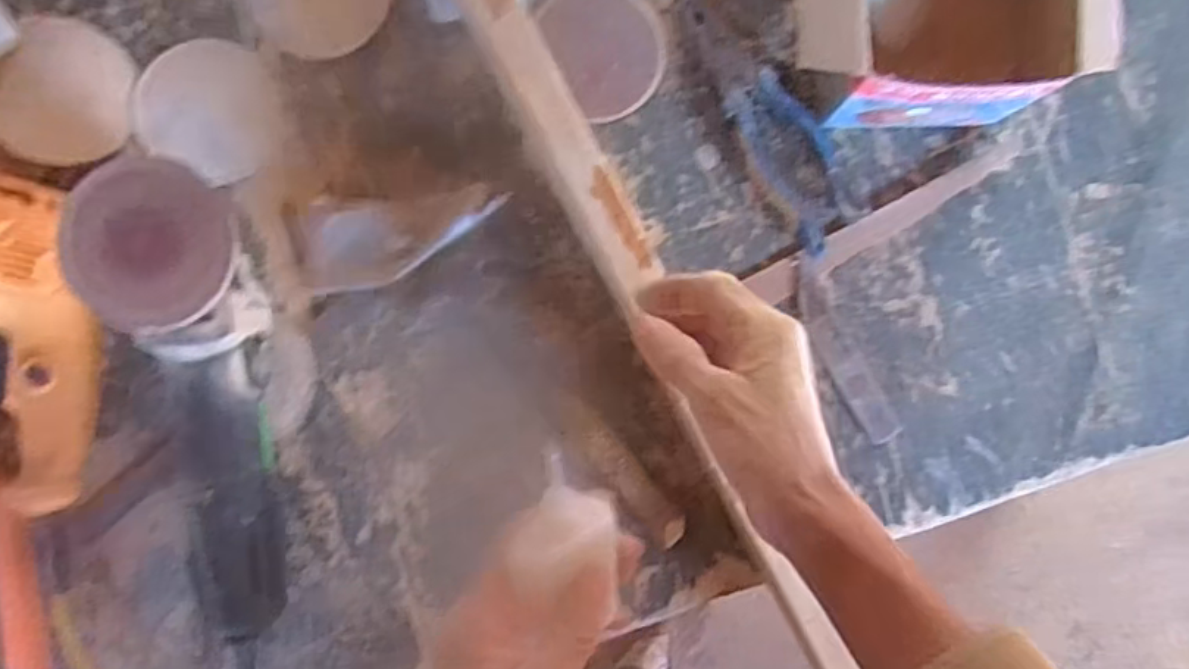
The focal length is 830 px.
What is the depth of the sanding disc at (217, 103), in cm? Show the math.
Edges: (132, 112), (283, 112)
Physical span ≈ 10.2 cm
Span in the image = 283 - 132 = 151 px
Depth = focal length × physical span / span in the image = 830 × 10.2 / 151 = 56.1 cm
